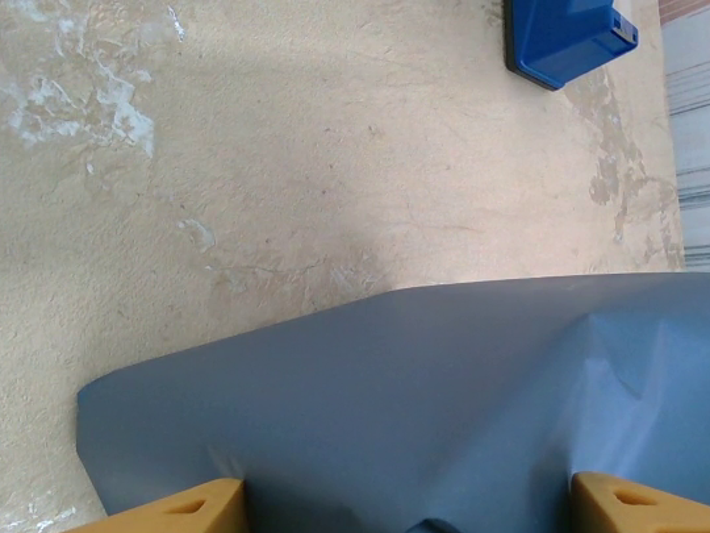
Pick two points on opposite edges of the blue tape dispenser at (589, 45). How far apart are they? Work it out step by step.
Physical size: about 8.2 cm
Edge pixels: (505, 45), (637, 45)
Size in the image = 637 - 505 = 132 px
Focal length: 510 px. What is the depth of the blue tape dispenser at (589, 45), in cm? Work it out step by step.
Distance = focal length * physical size / size in the image = 510 * 8.2 / 132 = 31.7 cm
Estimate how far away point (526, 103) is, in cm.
35.7
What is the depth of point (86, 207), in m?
0.168
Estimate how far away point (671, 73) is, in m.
0.613
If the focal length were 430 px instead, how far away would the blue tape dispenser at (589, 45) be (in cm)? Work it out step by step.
Distance = focal length * physical size / size in the image = 430 * 8.2 / 132 = 26.7 cm
